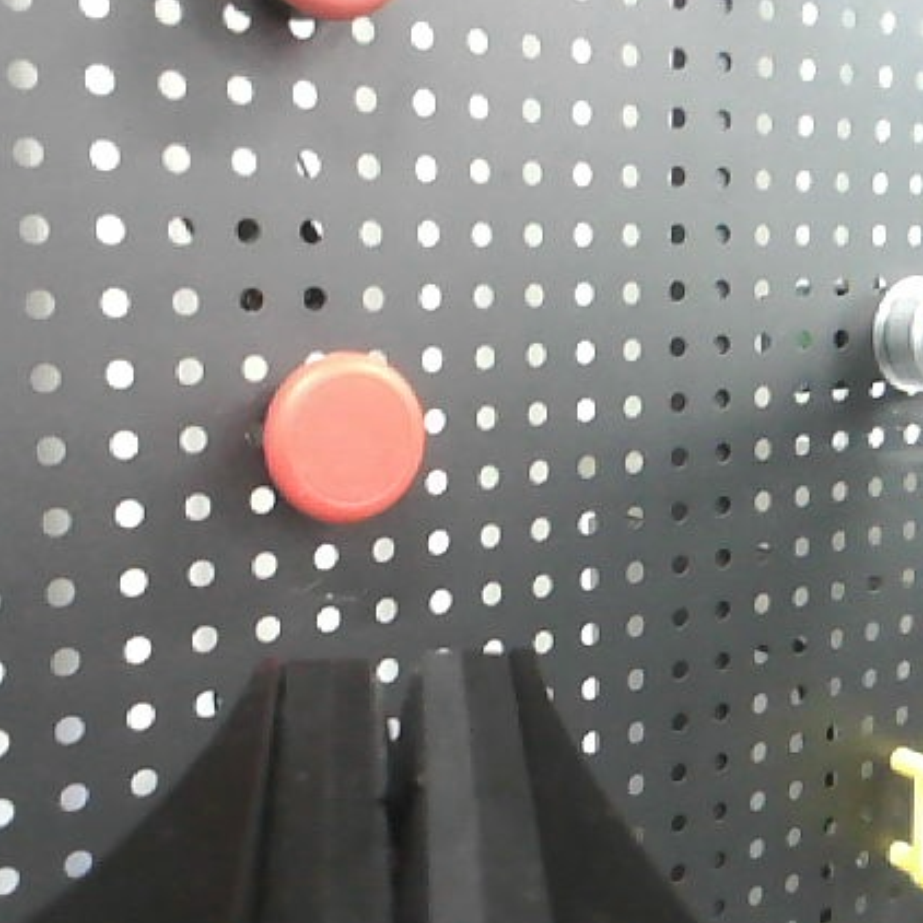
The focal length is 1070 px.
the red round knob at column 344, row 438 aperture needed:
0.04 m
